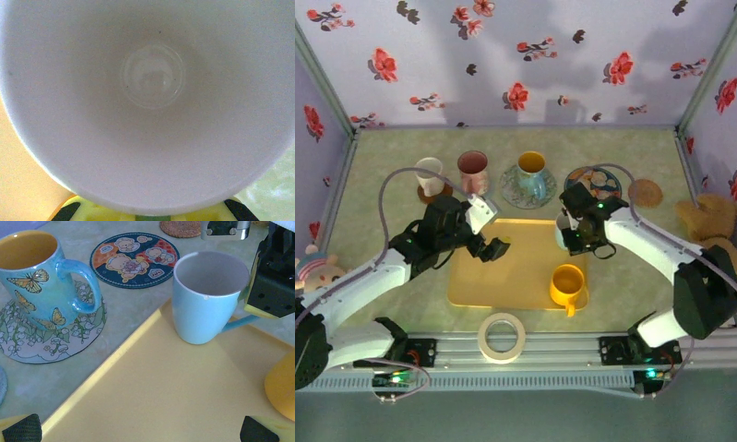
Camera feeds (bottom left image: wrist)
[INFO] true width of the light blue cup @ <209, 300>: 8.0 centimeters
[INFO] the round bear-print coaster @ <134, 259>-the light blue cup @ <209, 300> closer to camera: The light blue cup
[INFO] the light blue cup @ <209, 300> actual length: 12.0 centimeters
